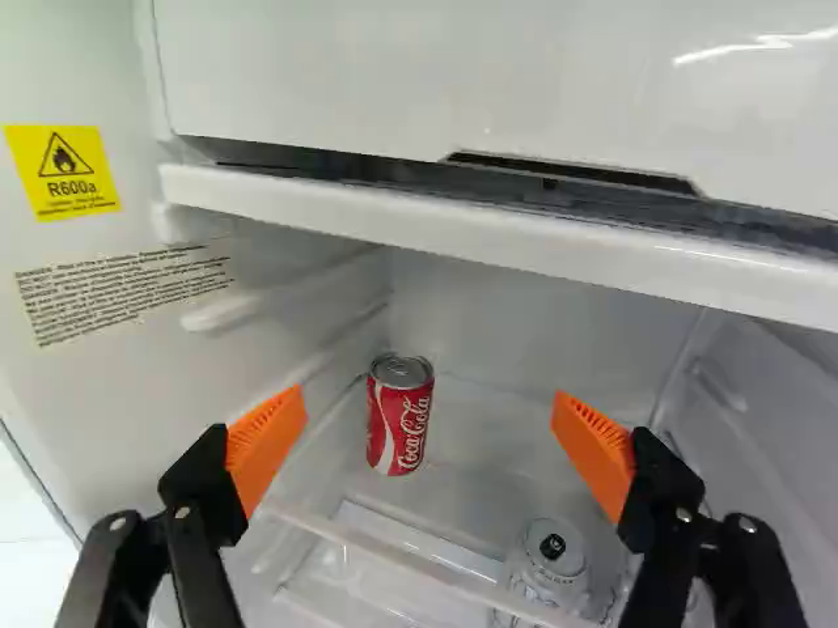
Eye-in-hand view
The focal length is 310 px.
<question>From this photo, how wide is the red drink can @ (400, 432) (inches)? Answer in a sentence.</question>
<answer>In reality, the red drink can @ (400, 432) is 2.0 inches wide.</answer>
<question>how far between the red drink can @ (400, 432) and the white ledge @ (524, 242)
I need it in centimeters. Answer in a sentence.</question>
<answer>The red drink can @ (400, 432) and the white ledge @ (524, 242) are 20.9 centimeters apart.</answer>
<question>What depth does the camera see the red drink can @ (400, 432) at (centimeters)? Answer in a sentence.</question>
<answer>From the lens, the red drink can @ (400, 432) is about 26.8 centimeters away.</answer>
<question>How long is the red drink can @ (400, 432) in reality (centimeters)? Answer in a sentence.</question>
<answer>The span of the red drink can @ (400, 432) along its longest direction is 11.1 centimeters.</answer>
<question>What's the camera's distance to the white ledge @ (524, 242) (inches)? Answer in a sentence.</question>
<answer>In camera coordinates, the white ledge @ (524, 242) has a depth of 4.2 inches.</answer>
